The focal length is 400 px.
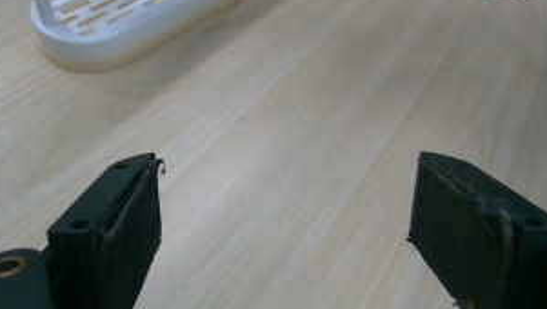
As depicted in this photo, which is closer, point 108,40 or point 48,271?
point 48,271

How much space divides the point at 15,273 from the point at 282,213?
0.154 meters

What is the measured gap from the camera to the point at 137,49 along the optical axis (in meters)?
0.249

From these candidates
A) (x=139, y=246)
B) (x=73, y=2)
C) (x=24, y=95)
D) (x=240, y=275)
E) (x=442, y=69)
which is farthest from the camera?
(x=442, y=69)

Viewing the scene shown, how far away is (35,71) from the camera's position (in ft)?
0.771

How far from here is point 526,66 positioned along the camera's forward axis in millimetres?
321

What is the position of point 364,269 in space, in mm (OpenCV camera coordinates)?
(45, 57, 198)

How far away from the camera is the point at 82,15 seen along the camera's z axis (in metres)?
0.254

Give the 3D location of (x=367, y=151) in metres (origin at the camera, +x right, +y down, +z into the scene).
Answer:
(0.057, -0.002, 0.242)

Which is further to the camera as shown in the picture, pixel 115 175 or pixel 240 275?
pixel 240 275

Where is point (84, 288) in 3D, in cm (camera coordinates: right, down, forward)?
(-3.2, 2.3, 6.5)

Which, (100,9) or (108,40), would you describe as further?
(100,9)

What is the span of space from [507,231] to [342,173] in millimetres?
163

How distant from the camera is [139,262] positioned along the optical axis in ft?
0.267

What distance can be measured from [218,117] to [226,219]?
68mm

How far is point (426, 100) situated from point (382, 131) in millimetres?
50

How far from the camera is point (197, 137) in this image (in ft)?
0.744

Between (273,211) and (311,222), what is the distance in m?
0.021

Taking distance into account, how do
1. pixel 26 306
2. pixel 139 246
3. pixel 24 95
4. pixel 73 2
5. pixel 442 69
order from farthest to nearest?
pixel 442 69 → pixel 73 2 → pixel 24 95 → pixel 139 246 → pixel 26 306

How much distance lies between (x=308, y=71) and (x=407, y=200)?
11.0 cm

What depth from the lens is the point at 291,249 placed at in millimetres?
197

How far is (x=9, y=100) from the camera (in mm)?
219

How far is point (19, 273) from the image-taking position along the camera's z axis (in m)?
0.061
